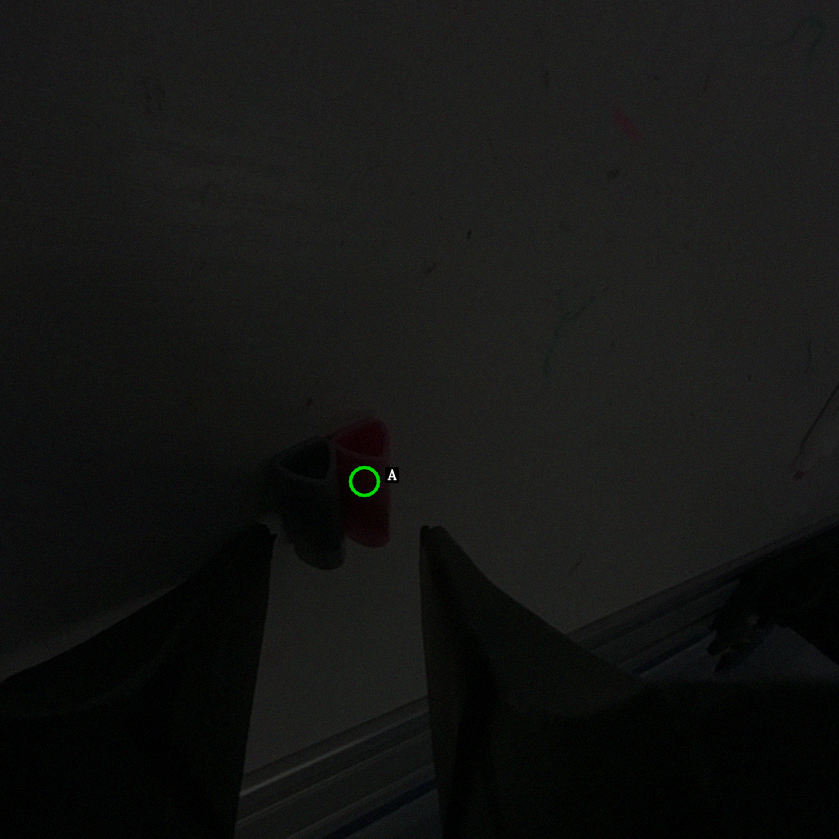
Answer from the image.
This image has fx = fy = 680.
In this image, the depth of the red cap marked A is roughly 14 cm.
